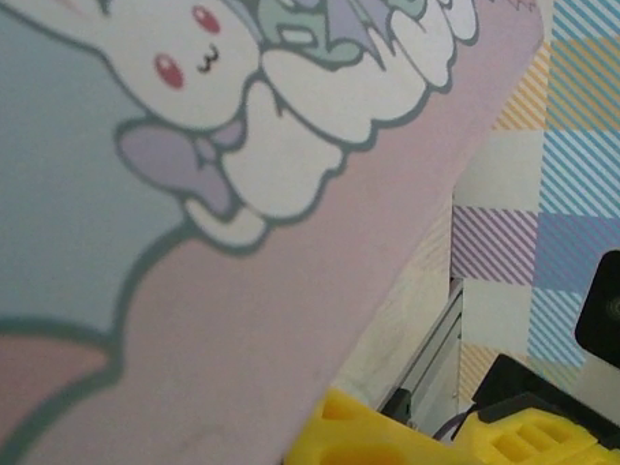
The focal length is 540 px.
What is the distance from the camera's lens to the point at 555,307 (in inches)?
24.38

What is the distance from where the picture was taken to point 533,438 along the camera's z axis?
171mm

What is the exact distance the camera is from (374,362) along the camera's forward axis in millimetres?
415

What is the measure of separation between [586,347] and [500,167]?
425 millimetres

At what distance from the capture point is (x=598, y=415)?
0.197 m

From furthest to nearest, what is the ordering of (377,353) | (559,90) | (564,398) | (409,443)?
(559,90), (377,353), (564,398), (409,443)

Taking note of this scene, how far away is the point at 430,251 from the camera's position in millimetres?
515

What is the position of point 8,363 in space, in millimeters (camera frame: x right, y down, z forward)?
(-21, 9, 37)

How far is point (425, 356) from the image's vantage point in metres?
0.542

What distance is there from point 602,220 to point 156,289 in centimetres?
60.9

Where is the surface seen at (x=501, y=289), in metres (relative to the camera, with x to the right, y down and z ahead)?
(0.220, 0.066, 0.641)

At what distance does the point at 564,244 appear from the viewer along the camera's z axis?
0.594 meters

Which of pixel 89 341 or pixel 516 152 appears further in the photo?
pixel 516 152

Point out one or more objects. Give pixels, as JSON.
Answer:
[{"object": "bunny-printed box", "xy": [108, 160]}]

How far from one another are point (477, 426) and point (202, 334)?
0.144 meters

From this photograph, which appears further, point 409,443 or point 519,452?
point 519,452

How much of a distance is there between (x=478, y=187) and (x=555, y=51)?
15.8cm

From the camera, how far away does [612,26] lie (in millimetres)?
514
